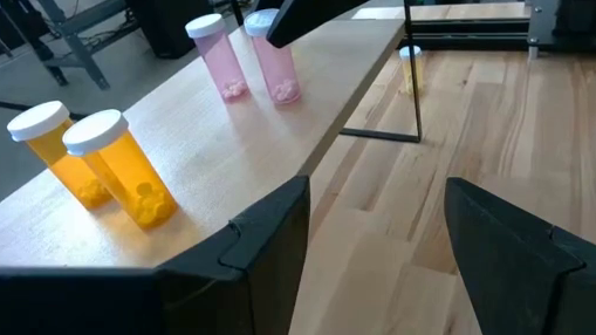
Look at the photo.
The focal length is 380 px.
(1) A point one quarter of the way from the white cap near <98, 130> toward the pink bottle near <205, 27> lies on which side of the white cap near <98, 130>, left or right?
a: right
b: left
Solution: a: right
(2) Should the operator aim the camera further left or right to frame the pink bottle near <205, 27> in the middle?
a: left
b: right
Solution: a: left
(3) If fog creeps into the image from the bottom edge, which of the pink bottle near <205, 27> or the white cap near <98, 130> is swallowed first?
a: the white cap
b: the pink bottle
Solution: a: the white cap
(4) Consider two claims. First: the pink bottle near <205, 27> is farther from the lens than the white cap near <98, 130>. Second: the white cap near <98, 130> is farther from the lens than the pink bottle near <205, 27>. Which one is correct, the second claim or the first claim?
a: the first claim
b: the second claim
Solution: a: the first claim
